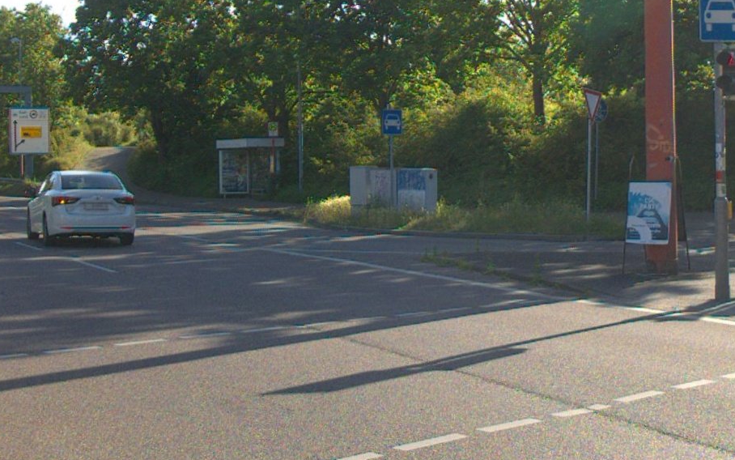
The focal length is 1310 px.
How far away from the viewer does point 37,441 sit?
7381mm

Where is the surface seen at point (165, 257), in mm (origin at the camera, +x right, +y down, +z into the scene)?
(-3383, 423, 22026)

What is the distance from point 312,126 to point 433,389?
4685 cm

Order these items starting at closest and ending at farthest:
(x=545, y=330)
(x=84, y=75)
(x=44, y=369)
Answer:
(x=44, y=369), (x=545, y=330), (x=84, y=75)

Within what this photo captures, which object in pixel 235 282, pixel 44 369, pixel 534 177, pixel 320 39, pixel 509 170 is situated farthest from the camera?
pixel 320 39

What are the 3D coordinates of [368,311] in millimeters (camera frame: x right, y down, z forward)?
(12, 812, 13743)

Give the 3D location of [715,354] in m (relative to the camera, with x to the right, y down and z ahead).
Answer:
(2.82, 0.96, 10.56)

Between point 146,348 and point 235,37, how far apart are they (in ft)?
157

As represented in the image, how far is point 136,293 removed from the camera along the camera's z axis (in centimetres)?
1596

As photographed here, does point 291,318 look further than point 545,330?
Yes

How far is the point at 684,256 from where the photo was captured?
20328mm

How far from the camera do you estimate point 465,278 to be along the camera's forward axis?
17742 millimetres

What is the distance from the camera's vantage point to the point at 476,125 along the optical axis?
4238 centimetres

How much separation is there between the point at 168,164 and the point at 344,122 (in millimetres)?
14924

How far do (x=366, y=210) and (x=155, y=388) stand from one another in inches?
950

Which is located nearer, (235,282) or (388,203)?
(235,282)

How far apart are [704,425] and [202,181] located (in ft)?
180

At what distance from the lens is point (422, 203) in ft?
106

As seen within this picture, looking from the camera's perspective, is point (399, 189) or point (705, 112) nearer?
point (399, 189)

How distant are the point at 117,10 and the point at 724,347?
53791mm

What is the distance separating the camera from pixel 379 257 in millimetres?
21850

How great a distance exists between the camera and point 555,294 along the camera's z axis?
15.9 m

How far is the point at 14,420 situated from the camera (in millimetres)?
7973
